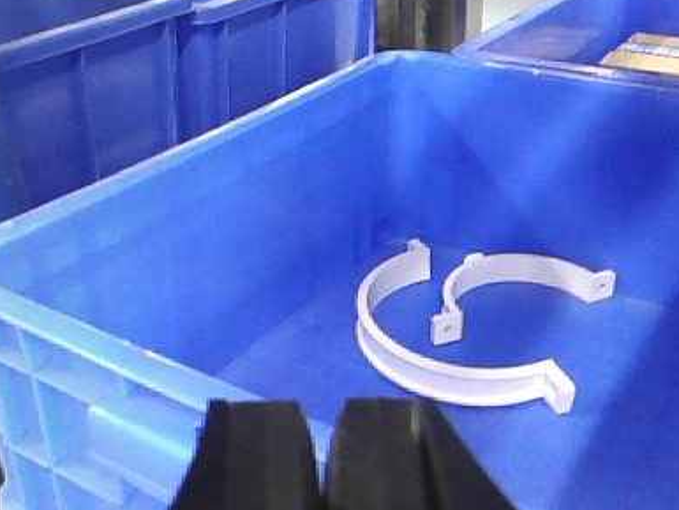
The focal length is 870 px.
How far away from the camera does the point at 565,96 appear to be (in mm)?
606

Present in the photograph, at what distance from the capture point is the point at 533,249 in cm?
66.5

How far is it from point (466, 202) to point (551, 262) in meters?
0.078

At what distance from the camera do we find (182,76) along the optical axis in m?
0.791

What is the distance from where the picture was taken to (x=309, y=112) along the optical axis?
0.568m

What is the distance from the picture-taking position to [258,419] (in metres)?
0.108

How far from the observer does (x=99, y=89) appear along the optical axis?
699 mm

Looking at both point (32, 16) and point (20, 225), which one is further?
point (32, 16)

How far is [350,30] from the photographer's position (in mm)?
1000

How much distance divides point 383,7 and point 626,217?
443 millimetres

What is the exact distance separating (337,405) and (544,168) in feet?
0.771

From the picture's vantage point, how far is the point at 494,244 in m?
0.680

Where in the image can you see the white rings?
(459,378)

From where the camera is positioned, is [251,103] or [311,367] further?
[251,103]

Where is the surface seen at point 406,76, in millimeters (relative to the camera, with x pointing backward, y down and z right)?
(-654, -135, 51)

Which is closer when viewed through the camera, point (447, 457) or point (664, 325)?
point (447, 457)

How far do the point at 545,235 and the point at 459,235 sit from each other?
69mm

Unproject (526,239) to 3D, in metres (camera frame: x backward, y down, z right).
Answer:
(-0.665, -0.012, 0.142)
